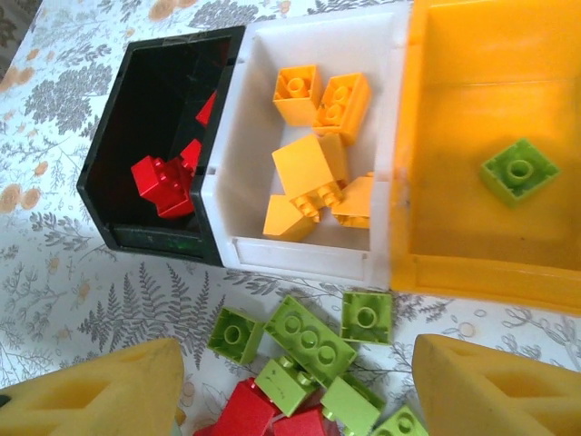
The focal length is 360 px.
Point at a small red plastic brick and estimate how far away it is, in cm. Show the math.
Pixel: (191, 154)
Edges: (186, 169), (194, 139)
Size in pixels = √((194 - 186)² + (169 - 139)²) = 31 px
Physical size ≈ 2.7 cm
Distance = focal length × physical size / size in pixels = 360 × 2.7 / 31 = 31.4 cm
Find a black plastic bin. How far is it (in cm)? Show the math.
Pixel: (168, 76)
Edges: (146, 252), (167, 38)
Size in pixels = √((167 - 146)² + (252 - 38)²) = 215 px
Physical size ≈ 18.0 cm
Distance = focal length × physical size / size in pixels = 360 × 18.0 / 215 = 30.1 cm
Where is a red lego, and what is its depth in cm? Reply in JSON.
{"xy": [249, 412], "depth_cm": 22.6}
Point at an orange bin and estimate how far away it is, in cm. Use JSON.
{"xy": [493, 76], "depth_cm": 25.8}
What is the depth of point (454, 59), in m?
0.248
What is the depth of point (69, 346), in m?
0.331
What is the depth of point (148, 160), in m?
0.291
